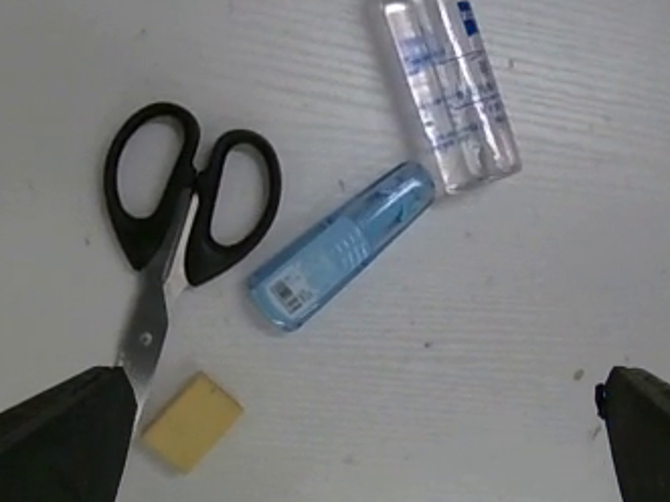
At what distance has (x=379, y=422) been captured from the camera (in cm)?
31.9

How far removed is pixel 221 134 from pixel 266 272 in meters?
0.055

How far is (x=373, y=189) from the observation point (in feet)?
1.015

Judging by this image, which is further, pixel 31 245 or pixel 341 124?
pixel 341 124

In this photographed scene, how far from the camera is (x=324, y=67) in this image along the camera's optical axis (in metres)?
0.315

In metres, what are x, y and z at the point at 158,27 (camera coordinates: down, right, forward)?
(-0.083, -0.065, 0.304)

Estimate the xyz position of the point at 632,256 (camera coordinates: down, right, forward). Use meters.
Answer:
(0.002, 0.131, 0.339)

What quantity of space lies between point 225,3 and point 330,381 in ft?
0.495

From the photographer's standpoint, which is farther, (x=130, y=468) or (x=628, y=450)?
(x=130, y=468)

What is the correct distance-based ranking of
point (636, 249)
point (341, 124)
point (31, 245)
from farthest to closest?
point (636, 249), point (341, 124), point (31, 245)

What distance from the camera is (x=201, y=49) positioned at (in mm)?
307

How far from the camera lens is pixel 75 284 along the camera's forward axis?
298 millimetres

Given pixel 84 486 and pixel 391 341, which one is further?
pixel 391 341

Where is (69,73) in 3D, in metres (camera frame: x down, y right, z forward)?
(-0.064, -0.095, 0.298)

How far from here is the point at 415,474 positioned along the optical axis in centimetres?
32.1

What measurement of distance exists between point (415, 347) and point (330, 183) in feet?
0.245

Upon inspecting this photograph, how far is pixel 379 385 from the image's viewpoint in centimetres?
31.9

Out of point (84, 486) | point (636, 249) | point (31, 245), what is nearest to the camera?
point (84, 486)

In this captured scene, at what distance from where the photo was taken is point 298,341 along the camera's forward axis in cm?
31.3

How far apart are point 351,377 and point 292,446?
0.036 metres

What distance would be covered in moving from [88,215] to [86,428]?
0.592 ft

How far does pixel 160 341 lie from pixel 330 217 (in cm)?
7.9

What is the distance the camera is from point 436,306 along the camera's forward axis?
0.323m
